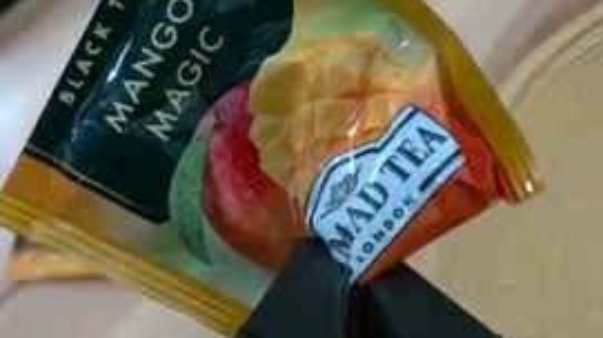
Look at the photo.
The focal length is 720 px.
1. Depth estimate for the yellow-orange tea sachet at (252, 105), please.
The distance between the camera and the yellow-orange tea sachet at (252, 105) comes out to 107mm.
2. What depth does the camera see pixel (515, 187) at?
Pixel (515, 187) is at a depth of 106mm.
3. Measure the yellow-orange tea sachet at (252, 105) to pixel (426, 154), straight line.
The segment joining the yellow-orange tea sachet at (252, 105) and pixel (426, 154) has a length of 26mm.
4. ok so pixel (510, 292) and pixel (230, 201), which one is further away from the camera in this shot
Between pixel (510, 292) and pixel (230, 201), the greater distance from the camera belongs to pixel (510, 292).
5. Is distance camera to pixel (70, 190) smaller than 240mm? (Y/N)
Y
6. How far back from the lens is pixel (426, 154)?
The distance between the lens and pixel (426, 154) is 103mm.
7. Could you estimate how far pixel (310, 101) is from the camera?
The estimated depth of pixel (310, 101) from the camera is 106mm.
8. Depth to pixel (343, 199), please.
From where the picture was taken, pixel (343, 199) is about 102mm away.
